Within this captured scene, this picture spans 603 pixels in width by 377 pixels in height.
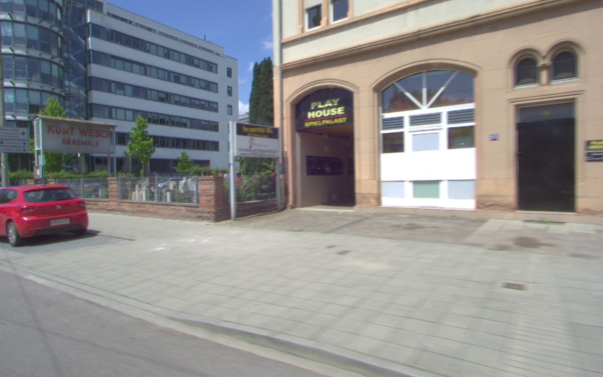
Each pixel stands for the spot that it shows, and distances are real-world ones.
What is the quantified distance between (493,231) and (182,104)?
5421 centimetres

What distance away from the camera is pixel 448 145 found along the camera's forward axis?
33.9 feet

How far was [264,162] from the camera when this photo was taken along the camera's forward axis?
1342cm

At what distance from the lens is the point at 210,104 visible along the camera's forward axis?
2378 inches

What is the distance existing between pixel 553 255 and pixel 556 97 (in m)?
4.24

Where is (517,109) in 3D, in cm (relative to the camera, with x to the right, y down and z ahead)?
(527, -185, 923)

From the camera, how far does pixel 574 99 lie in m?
8.41

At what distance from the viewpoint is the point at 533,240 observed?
23.3ft

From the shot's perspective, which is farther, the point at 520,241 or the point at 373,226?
the point at 373,226

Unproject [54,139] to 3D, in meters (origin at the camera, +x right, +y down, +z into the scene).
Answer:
(-13.38, -2.55, 20.10)

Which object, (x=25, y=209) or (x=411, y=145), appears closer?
(x=25, y=209)

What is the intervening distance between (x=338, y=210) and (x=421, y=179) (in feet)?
9.49

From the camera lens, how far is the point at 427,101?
419 inches

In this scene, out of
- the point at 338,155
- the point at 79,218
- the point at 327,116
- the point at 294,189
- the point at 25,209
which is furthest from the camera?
the point at 338,155

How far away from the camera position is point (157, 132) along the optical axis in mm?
52023

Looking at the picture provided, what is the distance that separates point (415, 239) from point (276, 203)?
6.47 metres

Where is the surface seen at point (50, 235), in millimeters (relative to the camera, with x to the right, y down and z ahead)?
(-7120, 1275, 10555)

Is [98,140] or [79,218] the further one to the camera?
[98,140]

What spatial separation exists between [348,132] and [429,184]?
4161 mm

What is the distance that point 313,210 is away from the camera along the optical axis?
41.5 feet

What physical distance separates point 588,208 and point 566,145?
4.75 ft

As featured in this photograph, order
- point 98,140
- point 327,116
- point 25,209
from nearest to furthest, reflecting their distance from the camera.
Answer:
point 25,209 → point 327,116 → point 98,140

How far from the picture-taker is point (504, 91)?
920 cm
